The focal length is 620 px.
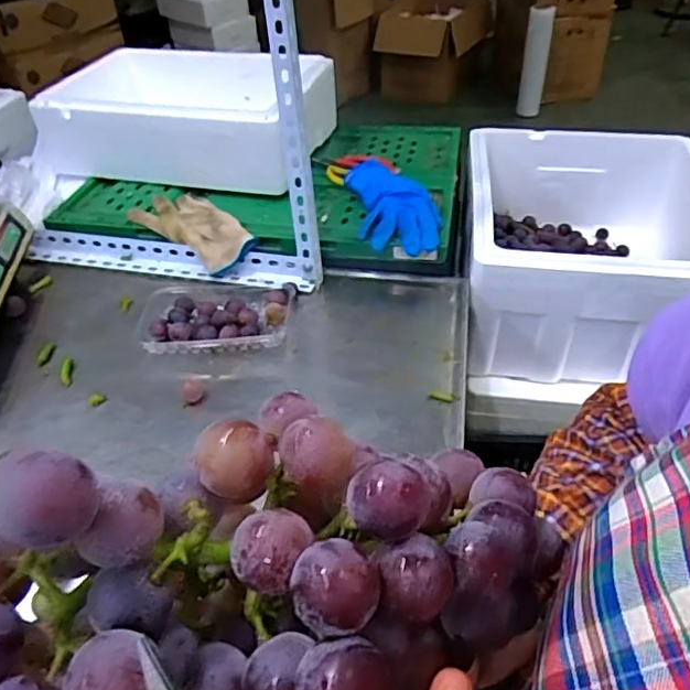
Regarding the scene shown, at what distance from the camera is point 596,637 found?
0.202m

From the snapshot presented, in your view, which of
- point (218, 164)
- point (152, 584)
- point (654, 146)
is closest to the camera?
point (152, 584)

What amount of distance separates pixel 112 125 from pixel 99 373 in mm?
390

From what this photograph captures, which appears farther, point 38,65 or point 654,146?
point 38,65

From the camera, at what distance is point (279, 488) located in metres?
0.216

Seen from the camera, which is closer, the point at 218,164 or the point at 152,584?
the point at 152,584

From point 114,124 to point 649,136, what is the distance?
0.824 meters

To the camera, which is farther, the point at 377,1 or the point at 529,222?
the point at 377,1

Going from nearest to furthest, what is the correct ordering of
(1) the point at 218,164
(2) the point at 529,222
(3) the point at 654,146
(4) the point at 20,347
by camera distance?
(4) the point at 20,347 → (1) the point at 218,164 → (3) the point at 654,146 → (2) the point at 529,222

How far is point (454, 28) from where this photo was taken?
8.215 ft

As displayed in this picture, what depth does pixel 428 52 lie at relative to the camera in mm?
2566

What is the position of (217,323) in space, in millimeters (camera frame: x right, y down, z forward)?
(-152, -26, 740)

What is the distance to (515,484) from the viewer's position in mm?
241

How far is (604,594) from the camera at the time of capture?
20.6 centimetres

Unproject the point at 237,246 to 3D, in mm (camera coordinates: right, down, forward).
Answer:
(-140, -129, 807)

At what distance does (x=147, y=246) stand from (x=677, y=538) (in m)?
0.794

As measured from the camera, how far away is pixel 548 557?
244 millimetres

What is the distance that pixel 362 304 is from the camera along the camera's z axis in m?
0.799

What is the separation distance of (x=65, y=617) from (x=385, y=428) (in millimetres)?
465

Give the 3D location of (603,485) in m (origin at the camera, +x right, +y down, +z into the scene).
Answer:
(0.141, 0.077, 0.338)

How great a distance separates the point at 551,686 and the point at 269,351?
1.830 ft

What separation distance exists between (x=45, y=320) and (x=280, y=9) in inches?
18.67

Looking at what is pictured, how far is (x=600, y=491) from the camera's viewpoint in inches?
13.27
